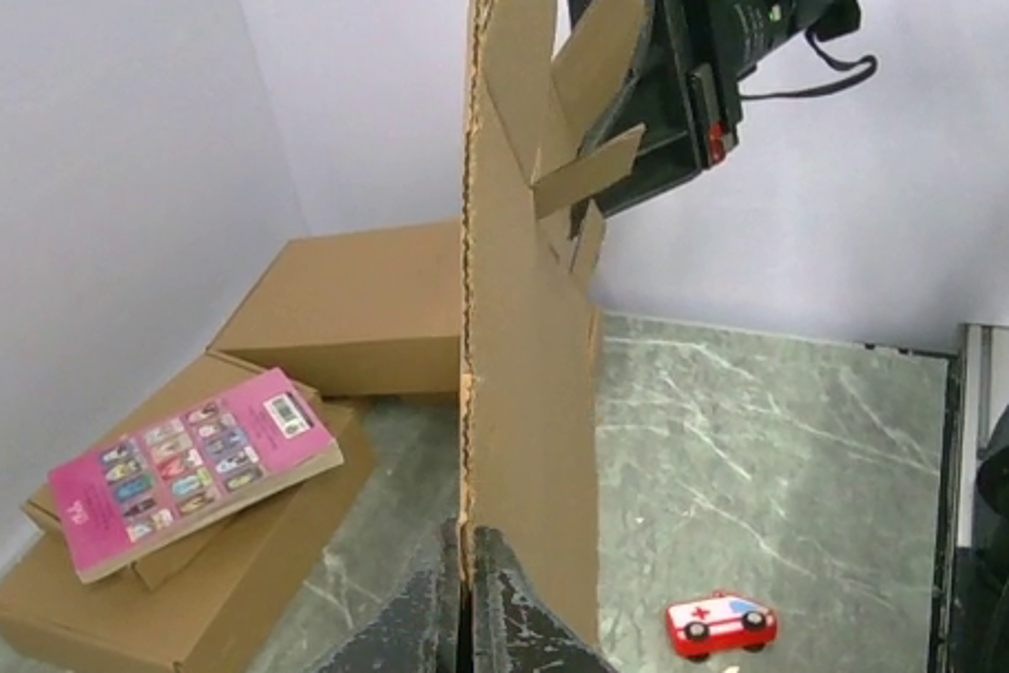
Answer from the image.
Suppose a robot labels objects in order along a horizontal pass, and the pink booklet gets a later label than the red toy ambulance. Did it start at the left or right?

right

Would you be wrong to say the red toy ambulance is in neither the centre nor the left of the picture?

no

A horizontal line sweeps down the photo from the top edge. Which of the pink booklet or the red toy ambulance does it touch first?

the pink booklet

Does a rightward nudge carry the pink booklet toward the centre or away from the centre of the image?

toward the centre

